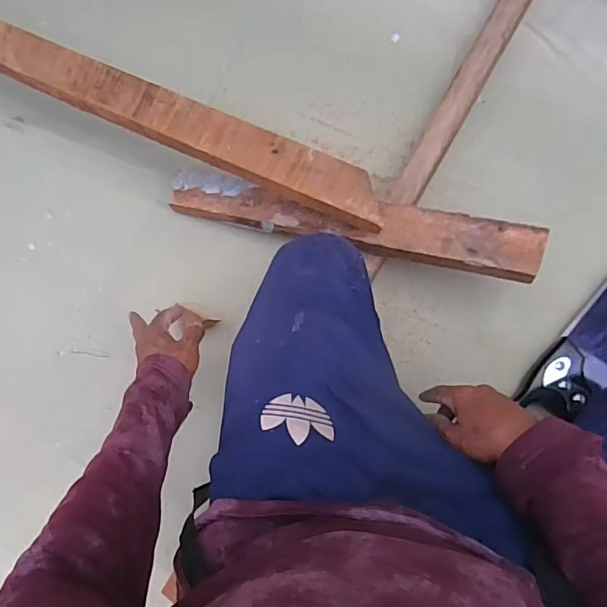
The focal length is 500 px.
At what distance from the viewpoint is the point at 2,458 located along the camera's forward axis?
685 millimetres

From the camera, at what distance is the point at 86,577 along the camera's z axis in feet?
0.984

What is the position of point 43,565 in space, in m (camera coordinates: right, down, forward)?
(-0.184, 0.186, 0.307)

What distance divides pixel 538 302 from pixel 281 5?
0.586 metres

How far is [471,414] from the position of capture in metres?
0.504

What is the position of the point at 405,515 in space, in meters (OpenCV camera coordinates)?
(0.083, 0.176, 0.404)

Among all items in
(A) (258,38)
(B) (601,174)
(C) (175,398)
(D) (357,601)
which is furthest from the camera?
(A) (258,38)

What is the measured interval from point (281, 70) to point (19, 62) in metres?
0.375

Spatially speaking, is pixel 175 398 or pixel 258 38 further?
pixel 258 38

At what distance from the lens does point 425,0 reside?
32.80 inches

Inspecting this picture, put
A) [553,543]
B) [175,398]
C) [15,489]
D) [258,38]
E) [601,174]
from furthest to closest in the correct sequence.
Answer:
[258,38] > [601,174] > [15,489] > [175,398] > [553,543]

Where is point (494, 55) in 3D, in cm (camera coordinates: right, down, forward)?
(24.2, -31.5, 77.2)

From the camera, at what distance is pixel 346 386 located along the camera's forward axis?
1.635 feet

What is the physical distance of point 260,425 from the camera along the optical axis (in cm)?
46.0

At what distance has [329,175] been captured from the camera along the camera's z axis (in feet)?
2.088

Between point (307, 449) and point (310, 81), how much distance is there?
0.590 metres

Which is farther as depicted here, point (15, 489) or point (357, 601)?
point (15, 489)

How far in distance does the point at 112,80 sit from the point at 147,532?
0.578 m

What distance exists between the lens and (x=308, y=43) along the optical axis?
84.5 cm

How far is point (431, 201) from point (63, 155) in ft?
1.882

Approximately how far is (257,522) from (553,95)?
712 mm

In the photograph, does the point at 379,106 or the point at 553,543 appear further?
the point at 379,106

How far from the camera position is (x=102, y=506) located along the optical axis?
1.189 ft
